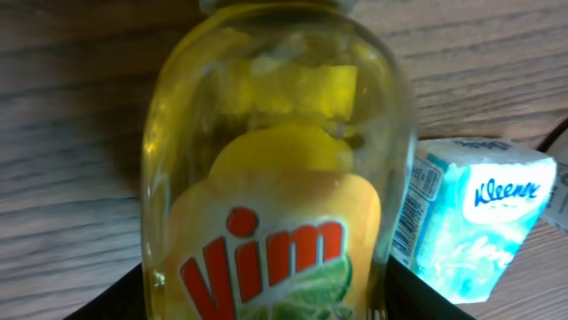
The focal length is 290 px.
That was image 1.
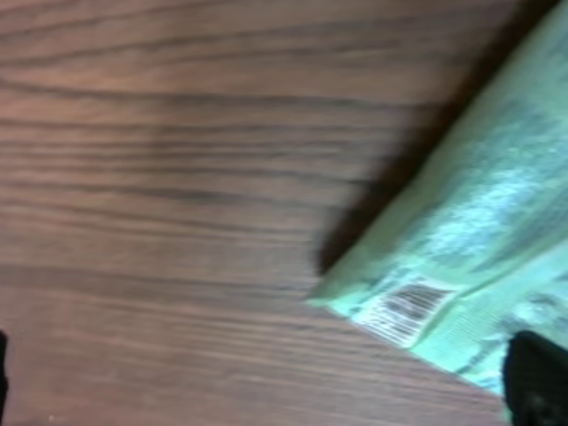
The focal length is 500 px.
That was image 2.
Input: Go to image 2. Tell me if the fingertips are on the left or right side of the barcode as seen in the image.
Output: left
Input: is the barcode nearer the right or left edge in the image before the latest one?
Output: right
